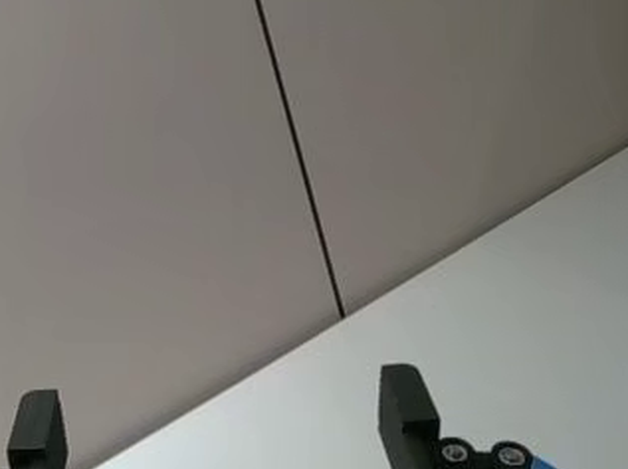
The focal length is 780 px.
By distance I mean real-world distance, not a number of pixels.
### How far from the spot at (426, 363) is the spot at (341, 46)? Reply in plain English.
That's roughly 226 millimetres.

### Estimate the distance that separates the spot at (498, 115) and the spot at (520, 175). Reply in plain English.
They're about 62 millimetres apart.

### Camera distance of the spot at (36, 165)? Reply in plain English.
Its depth is about 446 millimetres.

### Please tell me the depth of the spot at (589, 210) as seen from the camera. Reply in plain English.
Looks like 687 millimetres.

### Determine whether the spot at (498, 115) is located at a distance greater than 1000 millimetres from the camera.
no

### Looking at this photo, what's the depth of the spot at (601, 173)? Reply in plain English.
Maybe 735 millimetres.

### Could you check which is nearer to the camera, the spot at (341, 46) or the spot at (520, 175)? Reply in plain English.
the spot at (341, 46)

